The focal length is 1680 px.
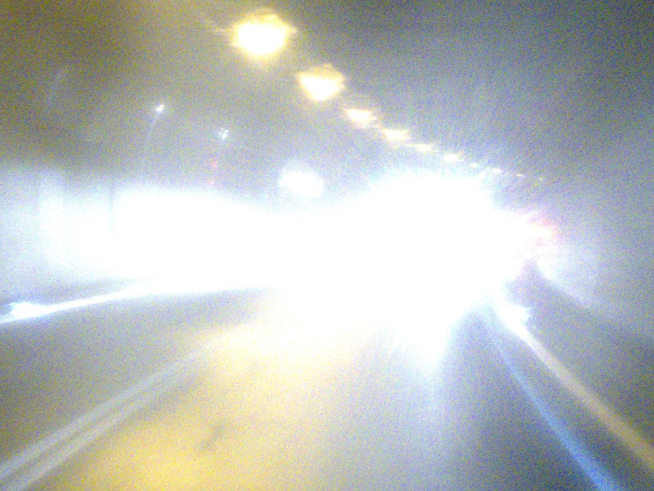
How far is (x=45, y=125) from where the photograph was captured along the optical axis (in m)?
32.6

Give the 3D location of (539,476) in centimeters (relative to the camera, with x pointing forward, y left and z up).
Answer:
(1023, -130, -140)

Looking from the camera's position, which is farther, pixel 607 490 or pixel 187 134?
pixel 187 134

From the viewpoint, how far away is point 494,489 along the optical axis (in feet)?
32.0

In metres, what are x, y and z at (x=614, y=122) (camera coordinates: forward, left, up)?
(24.86, -4.27, 1.81)

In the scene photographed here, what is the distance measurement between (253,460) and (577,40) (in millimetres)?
17060

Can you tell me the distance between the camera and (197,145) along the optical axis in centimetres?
4828

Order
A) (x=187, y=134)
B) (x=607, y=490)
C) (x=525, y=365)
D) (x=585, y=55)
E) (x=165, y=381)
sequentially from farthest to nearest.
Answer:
(x=187, y=134)
(x=585, y=55)
(x=525, y=365)
(x=165, y=381)
(x=607, y=490)

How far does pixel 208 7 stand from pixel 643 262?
7.83 m

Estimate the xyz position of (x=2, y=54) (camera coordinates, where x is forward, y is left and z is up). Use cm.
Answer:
(2820, 540, 316)

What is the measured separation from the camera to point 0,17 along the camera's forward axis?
26718mm

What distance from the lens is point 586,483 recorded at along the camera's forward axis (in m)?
10.4

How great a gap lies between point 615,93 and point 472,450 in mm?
13533

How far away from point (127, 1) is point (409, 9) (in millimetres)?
4637

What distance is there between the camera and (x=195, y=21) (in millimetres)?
29231

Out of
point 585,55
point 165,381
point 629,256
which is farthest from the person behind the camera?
point 585,55

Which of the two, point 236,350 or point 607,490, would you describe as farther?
point 236,350

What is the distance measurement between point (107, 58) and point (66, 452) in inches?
901

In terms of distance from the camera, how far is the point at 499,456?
1104 centimetres

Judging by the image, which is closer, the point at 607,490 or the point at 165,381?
the point at 607,490

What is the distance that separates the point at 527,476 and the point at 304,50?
23990 millimetres

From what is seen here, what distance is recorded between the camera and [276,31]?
29.9m

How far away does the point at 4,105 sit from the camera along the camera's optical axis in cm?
2934
